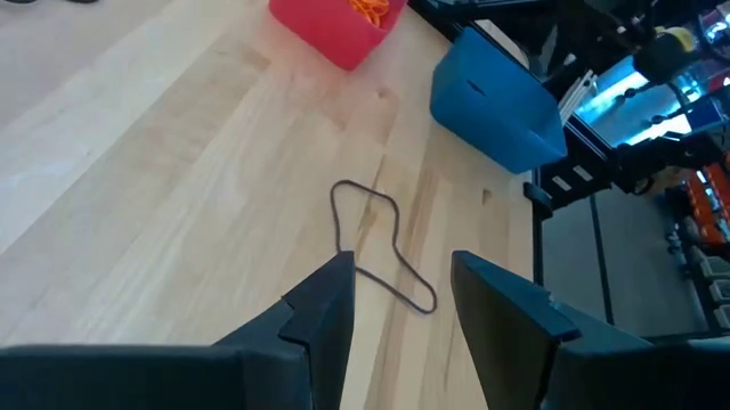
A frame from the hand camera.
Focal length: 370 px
Question: What does the blue basket at [503, 91] measure across?
Answer: About 7.7 inches

Question: whats closer to the camera the blue basket at [503, 91] or the shallow red plastic basket at [333, 27]
Answer: The shallow red plastic basket

Question: Tell me how far it is between the blue basket at [503, 91] and the shallow red plastic basket at [333, 27].
Answer: About 11.4 inches

